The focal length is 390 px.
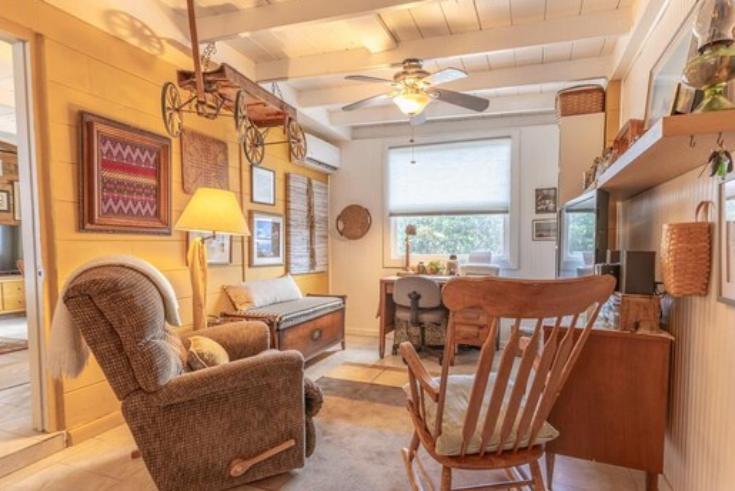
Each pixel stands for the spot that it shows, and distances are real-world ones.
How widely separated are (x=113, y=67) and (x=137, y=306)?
1.82m

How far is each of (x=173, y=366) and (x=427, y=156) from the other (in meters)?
3.85

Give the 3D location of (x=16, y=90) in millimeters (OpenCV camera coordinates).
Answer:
(-1821, -800, 2240)

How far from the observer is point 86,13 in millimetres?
2408

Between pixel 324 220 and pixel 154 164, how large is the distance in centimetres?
254

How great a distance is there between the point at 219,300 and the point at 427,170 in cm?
279

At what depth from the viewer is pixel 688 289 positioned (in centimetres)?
134

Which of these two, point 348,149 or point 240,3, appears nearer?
point 240,3

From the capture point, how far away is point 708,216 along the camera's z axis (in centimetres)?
134

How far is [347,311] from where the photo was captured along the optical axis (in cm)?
516

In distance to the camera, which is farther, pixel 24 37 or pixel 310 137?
pixel 310 137

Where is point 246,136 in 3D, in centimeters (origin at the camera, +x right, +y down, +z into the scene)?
(-81, -73, 277)

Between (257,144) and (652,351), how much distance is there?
284cm

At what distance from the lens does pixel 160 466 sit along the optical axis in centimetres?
161

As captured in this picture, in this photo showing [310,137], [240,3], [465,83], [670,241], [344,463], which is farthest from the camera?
[310,137]

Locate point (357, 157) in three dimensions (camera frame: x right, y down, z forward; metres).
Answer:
(-0.10, -1.11, 5.14)

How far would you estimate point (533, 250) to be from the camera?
428 centimetres

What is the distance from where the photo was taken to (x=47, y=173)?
2.25 m

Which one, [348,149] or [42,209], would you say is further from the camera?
[348,149]

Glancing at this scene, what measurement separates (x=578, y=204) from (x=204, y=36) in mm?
2673

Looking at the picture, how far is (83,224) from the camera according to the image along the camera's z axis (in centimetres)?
238

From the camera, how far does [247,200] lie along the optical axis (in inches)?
151

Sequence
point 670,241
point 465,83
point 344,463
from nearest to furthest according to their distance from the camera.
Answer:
point 670,241
point 344,463
point 465,83
